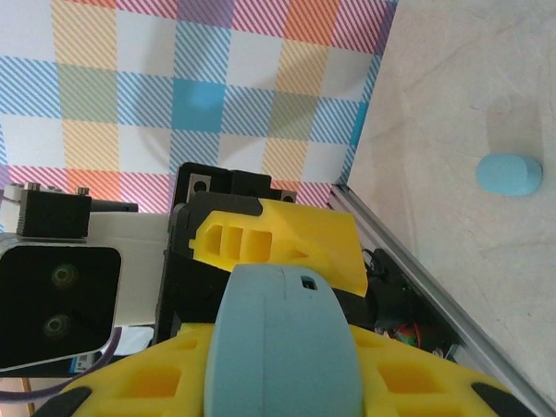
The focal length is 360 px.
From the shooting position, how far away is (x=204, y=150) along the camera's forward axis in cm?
66.9

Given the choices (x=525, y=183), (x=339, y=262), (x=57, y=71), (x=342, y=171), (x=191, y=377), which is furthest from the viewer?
(x=342, y=171)

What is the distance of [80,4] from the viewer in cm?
52.1

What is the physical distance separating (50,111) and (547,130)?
669mm

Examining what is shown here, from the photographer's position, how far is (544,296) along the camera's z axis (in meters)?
0.341

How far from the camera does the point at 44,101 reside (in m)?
0.566

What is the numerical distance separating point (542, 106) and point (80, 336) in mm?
418

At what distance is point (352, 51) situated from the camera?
653 millimetres

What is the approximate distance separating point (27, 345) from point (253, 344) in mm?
97

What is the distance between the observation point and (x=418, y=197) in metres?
0.516

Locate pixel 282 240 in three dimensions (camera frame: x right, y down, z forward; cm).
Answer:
(0.1, 0.9, 10.6)

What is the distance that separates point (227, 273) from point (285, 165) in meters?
0.579

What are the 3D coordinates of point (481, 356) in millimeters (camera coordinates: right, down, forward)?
(226, 165, 404)

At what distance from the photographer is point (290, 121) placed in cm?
68.6

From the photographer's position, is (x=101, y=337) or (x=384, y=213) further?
(x=384, y=213)

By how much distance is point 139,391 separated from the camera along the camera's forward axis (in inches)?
2.81

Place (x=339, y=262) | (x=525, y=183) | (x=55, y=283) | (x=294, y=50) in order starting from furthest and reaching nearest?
(x=294, y=50), (x=525, y=183), (x=55, y=283), (x=339, y=262)

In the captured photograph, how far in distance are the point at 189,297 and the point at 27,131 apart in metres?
0.587

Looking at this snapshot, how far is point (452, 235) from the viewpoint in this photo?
0.453 metres

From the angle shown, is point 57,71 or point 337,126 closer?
point 57,71

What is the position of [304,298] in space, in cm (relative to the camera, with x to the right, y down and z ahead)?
(0.6, 1.9, 7.9)

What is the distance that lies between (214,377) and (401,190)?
0.533m

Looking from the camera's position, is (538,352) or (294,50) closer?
(538,352)
